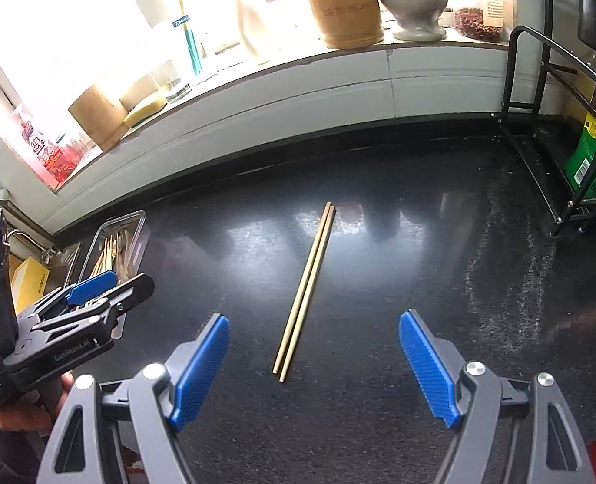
depth at pixel (346, 30): 27 centimetres
sensor-to-pixel (389, 162) distance: 39 centimetres
closer to camera (pixel (310, 301) vs pixel (206, 191)): pixel (310, 301)
pixel (247, 297) depth from viewpoint: 34 centimetres
pixel (118, 223) range from camera: 50 centimetres
real distance pixel (346, 30) to pixel (310, 301): 36 centimetres
pixel (298, 30) depth estimate: 33 centimetres
pixel (118, 223) to pixel (298, 30) dist: 53 centimetres
